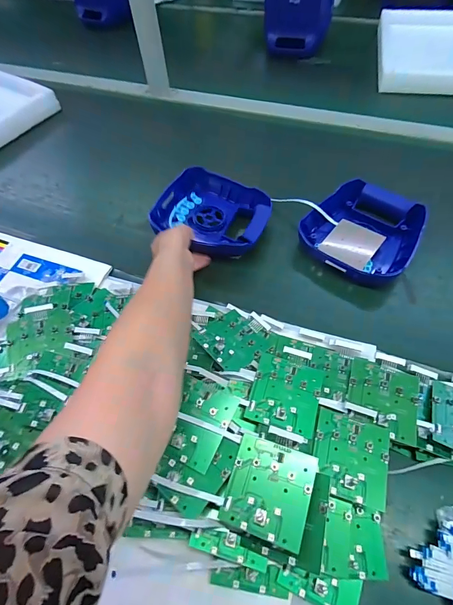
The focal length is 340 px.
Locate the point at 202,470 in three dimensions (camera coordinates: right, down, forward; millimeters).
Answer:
(-24, 163, 332)

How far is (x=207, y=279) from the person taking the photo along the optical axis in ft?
1.723

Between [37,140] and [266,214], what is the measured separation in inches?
24.85

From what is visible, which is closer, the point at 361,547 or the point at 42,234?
the point at 361,547

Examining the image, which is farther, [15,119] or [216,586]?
[15,119]

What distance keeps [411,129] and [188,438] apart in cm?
80.8

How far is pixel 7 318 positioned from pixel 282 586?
18.60 inches

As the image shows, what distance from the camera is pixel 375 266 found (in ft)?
1.737

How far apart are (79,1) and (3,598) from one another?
4.913 ft

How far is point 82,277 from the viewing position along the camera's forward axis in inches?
21.26

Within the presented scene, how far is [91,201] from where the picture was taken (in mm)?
661

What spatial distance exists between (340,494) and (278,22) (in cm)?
109.2

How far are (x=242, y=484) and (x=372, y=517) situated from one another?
14.0cm

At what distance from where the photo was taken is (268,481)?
321 mm

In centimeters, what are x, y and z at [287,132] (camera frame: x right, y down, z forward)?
(14.3, -39.9, 80.4)

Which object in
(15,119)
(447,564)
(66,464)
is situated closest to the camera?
(66,464)

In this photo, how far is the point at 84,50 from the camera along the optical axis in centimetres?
142.1

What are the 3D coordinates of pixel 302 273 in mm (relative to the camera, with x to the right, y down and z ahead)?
(123, -47, 552)

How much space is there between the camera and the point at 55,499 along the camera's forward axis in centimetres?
16.5

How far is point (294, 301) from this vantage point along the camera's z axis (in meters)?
0.549

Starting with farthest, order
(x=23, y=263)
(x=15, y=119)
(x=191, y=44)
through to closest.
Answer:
(x=191, y=44) > (x=15, y=119) > (x=23, y=263)

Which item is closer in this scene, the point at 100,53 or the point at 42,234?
the point at 42,234

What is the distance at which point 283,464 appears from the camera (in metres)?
0.327
